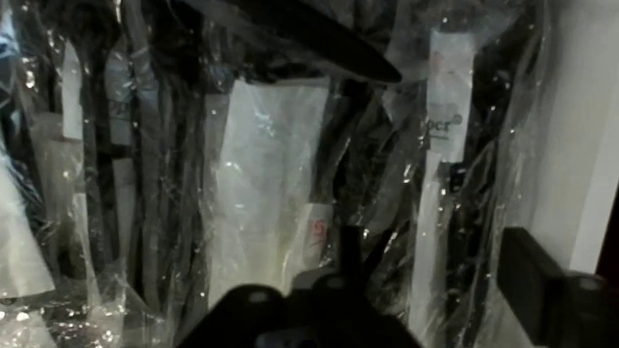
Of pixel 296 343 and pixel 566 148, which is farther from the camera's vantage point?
pixel 566 148

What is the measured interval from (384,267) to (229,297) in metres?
0.099

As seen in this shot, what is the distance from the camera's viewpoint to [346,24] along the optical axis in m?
0.160

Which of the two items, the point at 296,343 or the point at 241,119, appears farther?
the point at 241,119

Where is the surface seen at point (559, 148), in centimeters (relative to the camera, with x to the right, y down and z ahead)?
(9.0, -0.9, 17.7)

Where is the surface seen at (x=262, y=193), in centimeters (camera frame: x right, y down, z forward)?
(-1.7, 0.7, 17.8)

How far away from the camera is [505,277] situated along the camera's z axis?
0.522 ft

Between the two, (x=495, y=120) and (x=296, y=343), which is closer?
(x=296, y=343)

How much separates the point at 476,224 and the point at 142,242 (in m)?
0.122

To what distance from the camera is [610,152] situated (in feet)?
0.534

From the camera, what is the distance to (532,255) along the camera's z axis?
0.457 feet

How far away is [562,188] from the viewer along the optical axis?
175mm

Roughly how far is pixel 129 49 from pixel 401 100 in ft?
0.305

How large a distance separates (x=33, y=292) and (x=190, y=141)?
0.074m

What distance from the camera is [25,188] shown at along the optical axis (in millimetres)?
167

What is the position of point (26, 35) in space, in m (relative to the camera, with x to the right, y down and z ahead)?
(-0.082, -0.040, 0.154)

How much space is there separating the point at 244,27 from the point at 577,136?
117mm

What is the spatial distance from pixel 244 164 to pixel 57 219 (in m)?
0.064

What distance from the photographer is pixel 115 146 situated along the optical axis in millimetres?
170

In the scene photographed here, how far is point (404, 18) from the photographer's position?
166mm

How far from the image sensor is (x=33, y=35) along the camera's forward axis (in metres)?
0.154
